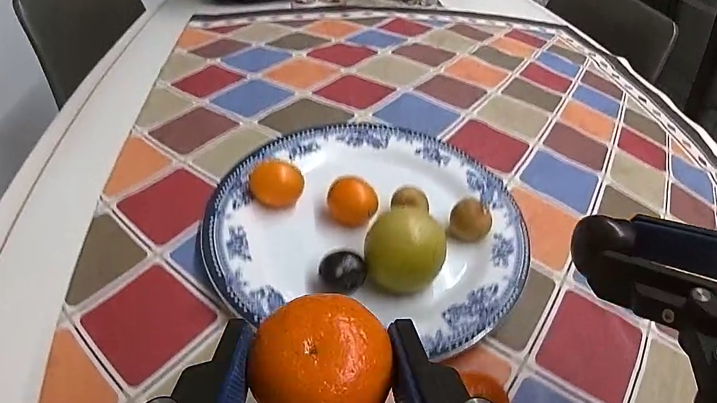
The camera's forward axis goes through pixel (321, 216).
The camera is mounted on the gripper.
Operator: Report the vector from the camera to the green apple as three numbers in inches, with axes x forward, y left, z up.
Robot: (8.8, -1.8, -0.6)
